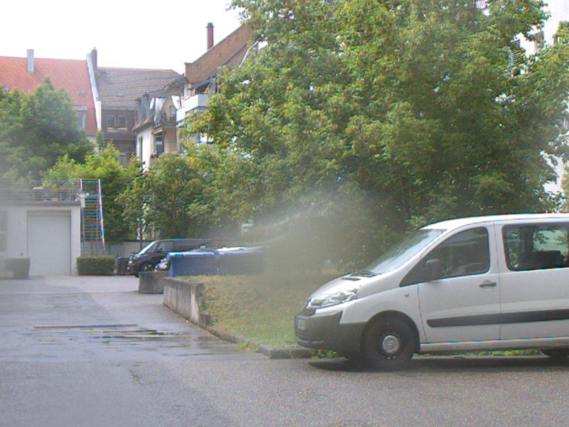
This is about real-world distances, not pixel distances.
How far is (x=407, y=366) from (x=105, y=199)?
63175 millimetres

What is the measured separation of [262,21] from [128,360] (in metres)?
12.5

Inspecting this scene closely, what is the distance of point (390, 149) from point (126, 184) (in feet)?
185

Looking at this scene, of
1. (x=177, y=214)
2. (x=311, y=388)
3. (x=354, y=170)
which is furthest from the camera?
(x=177, y=214)

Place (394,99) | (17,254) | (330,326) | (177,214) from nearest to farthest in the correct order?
1. (330,326)
2. (394,99)
3. (17,254)
4. (177,214)

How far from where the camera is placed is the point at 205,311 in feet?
74.2

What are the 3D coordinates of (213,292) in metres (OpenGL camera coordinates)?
(-1.48, -1.56, -23.64)

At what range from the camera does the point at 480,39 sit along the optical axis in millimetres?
21588

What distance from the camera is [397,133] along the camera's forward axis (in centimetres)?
2179

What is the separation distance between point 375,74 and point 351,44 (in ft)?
5.64

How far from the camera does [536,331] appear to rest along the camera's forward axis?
1474 centimetres

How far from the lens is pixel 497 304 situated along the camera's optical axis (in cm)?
1460

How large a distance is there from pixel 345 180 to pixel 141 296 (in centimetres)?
1112

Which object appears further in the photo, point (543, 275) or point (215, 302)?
point (215, 302)

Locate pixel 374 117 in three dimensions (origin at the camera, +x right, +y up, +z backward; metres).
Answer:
(1.98, 2.03, -25.28)

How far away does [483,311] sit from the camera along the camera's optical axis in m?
14.6

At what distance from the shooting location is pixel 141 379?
13.0 meters

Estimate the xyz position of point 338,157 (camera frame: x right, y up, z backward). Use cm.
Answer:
(107, 105, -2240)

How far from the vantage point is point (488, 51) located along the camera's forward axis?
22.1 m

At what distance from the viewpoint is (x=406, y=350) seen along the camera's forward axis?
1439 cm

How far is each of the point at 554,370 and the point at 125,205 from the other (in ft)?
194

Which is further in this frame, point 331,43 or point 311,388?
point 331,43

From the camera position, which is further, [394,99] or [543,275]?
[394,99]
